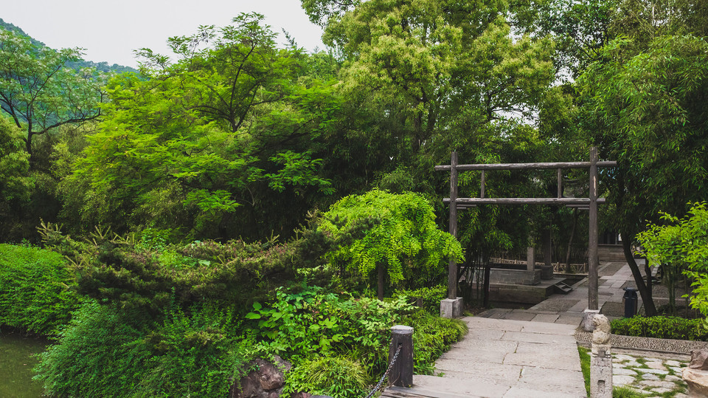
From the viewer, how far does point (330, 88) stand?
14242 mm

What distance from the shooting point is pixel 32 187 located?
20.5 metres

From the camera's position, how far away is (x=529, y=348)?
29.8ft

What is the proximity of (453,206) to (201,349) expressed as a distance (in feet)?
22.0

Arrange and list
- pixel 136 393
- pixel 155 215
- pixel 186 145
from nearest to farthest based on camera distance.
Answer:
pixel 136 393 → pixel 186 145 → pixel 155 215

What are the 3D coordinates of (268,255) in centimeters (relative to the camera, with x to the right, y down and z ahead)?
(-126, 84, 782)

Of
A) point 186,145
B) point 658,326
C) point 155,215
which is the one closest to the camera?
point 658,326

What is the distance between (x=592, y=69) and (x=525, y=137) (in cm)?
232

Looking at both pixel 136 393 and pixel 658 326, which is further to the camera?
pixel 658 326

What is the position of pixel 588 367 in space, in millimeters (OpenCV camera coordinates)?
(3699, 2648, 8297)

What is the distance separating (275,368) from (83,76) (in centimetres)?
2265

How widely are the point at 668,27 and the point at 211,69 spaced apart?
11463 millimetres

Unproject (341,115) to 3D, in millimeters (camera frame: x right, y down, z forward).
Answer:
(-339, -2322, 14680)

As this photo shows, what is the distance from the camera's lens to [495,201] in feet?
37.7

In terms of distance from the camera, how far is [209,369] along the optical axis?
7102mm

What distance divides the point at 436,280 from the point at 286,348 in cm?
671

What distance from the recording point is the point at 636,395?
22.0 ft

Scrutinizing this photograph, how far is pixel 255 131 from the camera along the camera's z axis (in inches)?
578

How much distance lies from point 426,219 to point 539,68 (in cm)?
535

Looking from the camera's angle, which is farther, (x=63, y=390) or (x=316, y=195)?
(x=316, y=195)

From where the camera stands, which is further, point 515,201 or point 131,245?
point 515,201

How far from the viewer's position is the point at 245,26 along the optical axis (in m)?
14.0

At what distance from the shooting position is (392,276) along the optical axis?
30.9 feet
